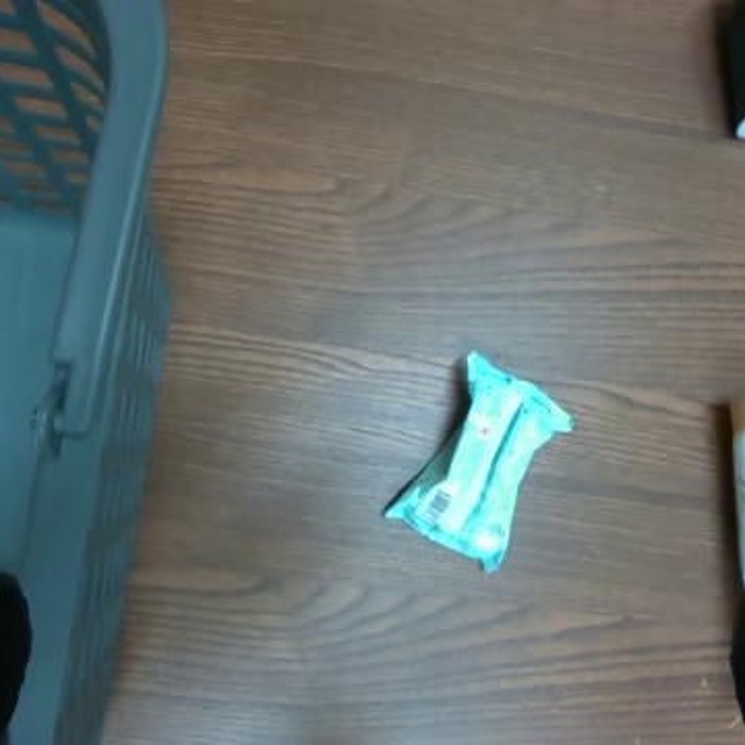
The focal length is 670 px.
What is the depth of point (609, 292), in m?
0.501
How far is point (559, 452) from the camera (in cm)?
48.2
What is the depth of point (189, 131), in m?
0.485
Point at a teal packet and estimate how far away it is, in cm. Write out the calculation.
Location: (458, 499)
Edge pixels: (440, 543), (525, 382)
Size in the image = √((525 − 440)² + (543 − 382)²) = 182 px
Actual size ≈ 12.2 cm
Distance = focal length × actual size ÷ size in the image = 670 × 12.2 ÷ 182 = 44.9 cm
